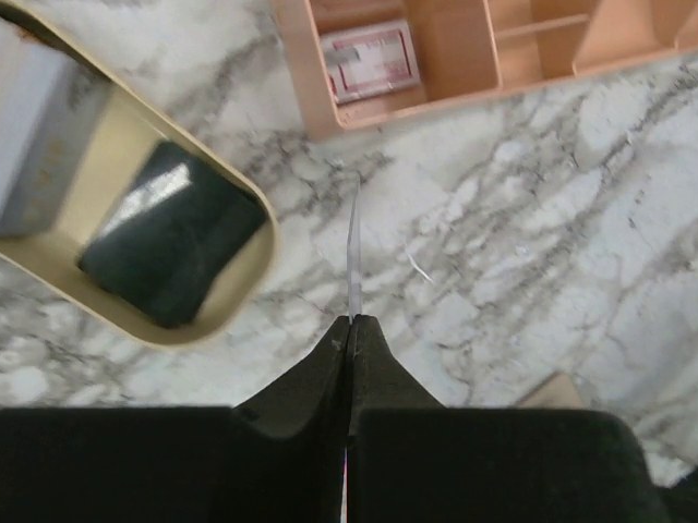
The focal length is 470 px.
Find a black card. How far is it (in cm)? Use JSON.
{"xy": [171, 233], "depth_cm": 26.0}
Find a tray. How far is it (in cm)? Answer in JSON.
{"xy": [233, 303], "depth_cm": 27.4}
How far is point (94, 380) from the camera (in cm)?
27.9
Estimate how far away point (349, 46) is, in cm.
27.2
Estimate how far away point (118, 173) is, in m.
0.260
